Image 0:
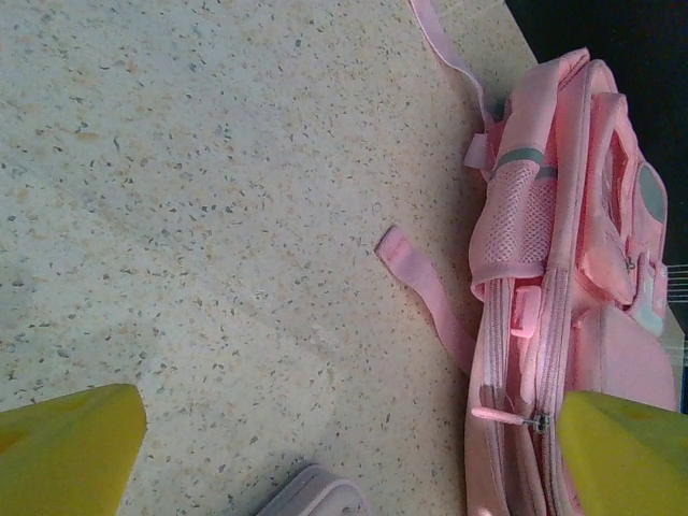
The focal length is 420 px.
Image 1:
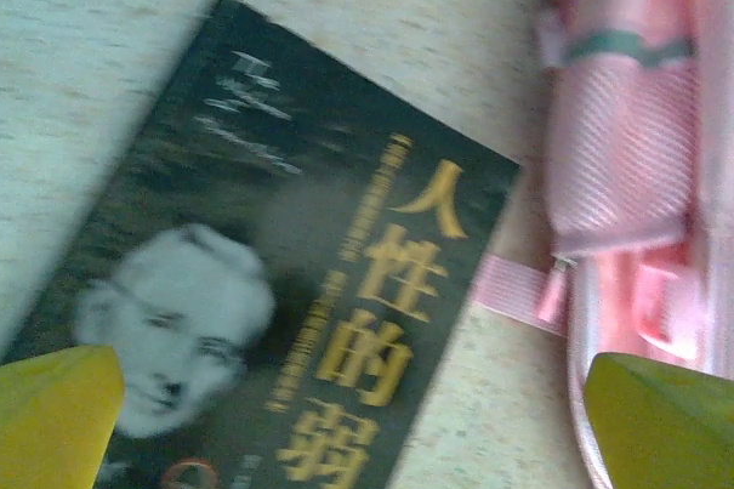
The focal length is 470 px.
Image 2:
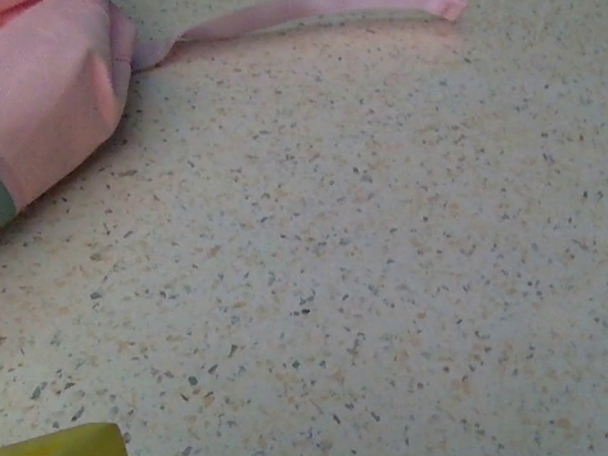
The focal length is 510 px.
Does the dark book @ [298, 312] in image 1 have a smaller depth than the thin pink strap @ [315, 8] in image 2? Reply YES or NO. YES
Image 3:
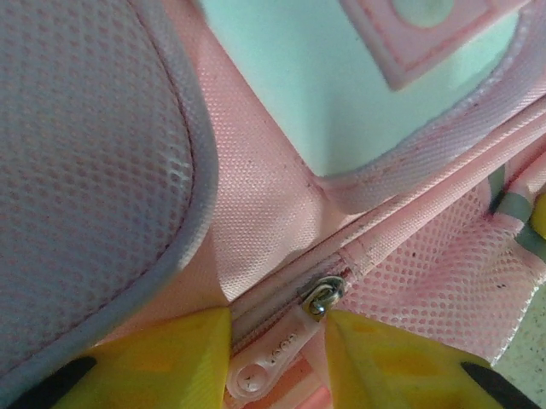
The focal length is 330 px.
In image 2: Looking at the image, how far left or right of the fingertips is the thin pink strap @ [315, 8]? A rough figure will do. left 3 cm
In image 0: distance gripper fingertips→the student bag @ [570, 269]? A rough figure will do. 24 cm
